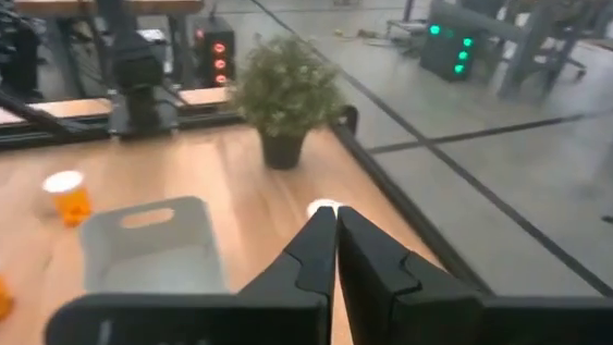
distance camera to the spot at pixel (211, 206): 53 cm
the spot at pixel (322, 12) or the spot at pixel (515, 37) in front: the spot at pixel (515, 37)
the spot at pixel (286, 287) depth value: 6 cm
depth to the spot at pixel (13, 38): 159 cm
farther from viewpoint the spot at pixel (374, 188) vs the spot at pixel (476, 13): the spot at pixel (476, 13)
